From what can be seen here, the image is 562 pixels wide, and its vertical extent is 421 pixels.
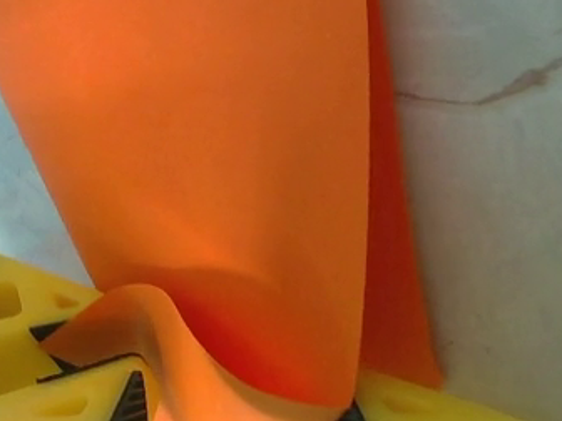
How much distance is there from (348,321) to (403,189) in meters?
0.025

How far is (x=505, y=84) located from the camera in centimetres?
6.9

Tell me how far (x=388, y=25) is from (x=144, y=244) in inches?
2.96

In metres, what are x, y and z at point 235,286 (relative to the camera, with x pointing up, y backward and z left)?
(-0.013, -0.116, 0.008)

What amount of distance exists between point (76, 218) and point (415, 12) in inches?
4.02

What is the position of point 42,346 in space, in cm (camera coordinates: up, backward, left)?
(-2.9, -13.7, 5.0)

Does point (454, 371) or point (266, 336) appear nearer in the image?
point (454, 371)

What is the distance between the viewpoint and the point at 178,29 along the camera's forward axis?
0.322 ft

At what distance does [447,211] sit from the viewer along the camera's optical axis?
81 millimetres

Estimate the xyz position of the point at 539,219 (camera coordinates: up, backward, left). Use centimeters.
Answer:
(-0.1, -7.3, -2.8)

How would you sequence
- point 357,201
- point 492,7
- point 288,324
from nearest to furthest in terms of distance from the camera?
point 492,7, point 357,201, point 288,324

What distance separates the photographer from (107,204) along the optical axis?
0.447 feet

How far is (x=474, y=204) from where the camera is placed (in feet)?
0.257

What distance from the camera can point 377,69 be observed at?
7.8cm

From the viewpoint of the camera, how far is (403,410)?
8.1cm

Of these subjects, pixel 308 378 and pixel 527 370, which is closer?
pixel 527 370

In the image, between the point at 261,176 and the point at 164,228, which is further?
the point at 164,228

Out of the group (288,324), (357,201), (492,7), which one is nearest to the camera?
(492,7)

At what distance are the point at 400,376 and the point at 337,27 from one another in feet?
0.164

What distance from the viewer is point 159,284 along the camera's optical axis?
13.5 centimetres

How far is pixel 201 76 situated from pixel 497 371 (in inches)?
2.28

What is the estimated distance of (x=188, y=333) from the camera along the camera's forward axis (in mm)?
130
